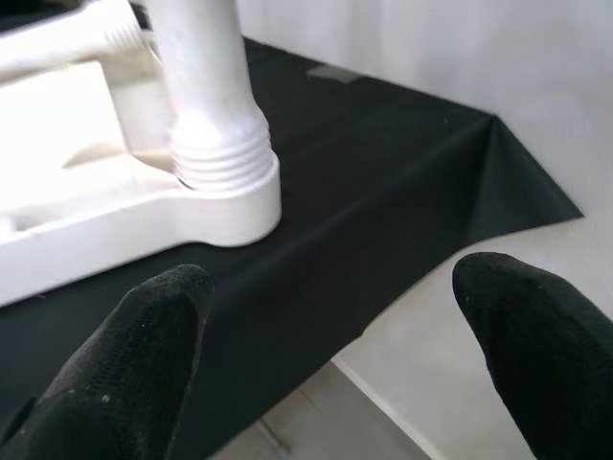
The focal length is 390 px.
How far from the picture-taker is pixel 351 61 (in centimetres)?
46.4

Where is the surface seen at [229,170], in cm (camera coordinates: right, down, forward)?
(-4.9, -3.6, 23.6)

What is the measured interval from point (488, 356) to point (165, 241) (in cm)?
22.6

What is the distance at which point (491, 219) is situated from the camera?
398 millimetres

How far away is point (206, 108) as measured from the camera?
0.721ft

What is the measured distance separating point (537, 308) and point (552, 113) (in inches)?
12.49

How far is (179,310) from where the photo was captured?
0.253 feet

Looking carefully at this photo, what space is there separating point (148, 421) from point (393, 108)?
39.2 cm

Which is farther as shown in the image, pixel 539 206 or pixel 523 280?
pixel 539 206

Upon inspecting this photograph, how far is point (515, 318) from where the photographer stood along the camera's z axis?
7.7cm

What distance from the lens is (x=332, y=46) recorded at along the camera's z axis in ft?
1.561

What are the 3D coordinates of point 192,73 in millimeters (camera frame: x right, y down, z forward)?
(-62, -83, 206)

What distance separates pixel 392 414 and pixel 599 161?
662mm

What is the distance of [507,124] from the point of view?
0.356 metres

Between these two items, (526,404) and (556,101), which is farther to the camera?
(556,101)

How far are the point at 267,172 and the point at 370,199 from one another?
3.63 inches

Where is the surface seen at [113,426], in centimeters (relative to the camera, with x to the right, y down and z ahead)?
(-2.9, 2.9, 5.7)

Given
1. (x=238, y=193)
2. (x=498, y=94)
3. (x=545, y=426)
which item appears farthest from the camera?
(x=498, y=94)

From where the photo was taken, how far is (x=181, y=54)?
0.655ft

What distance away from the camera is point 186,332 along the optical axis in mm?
79

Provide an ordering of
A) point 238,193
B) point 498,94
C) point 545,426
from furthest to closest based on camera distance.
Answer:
point 498,94 > point 238,193 > point 545,426

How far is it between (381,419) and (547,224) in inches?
27.02
